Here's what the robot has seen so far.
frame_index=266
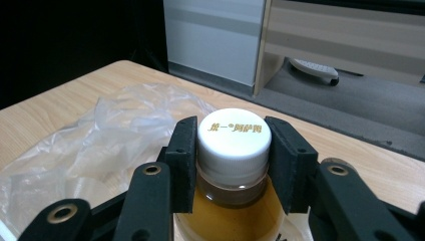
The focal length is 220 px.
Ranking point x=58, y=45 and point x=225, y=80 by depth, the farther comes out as point x=225, y=80.
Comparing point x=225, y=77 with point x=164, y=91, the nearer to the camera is point x=164, y=91.
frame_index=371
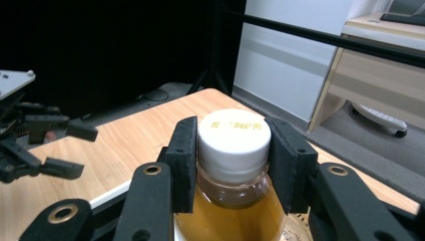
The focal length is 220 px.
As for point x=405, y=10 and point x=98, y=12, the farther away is point x=405, y=10.
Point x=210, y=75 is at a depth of 163.7 centimetres.
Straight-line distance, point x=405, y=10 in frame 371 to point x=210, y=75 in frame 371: 137.4 centimetres.
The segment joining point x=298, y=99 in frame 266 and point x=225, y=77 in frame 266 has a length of 53.5 centimetres.
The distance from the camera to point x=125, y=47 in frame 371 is 142.3 centimetres.
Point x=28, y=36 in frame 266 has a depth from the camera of 104.2 centimetres.
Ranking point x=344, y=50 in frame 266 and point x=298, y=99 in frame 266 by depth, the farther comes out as point x=298, y=99 in frame 266.
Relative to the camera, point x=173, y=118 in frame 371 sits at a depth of 56.5 centimetres.
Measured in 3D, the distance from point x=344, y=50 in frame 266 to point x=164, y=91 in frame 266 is 117.0 centimetres.
